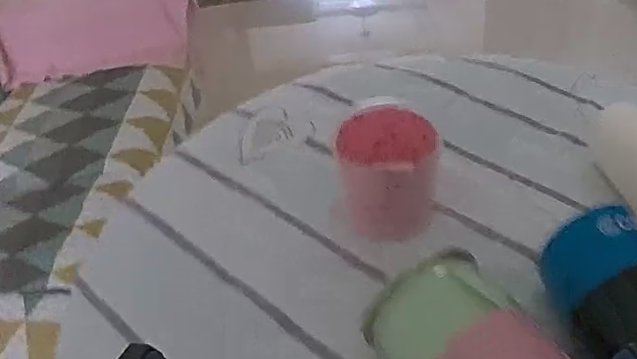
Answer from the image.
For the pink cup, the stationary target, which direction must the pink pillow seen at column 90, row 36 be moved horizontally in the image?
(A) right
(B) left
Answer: (A) right
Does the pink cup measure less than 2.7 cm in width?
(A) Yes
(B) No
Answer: (B) No
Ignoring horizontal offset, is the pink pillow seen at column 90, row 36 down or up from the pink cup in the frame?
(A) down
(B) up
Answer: (B) up
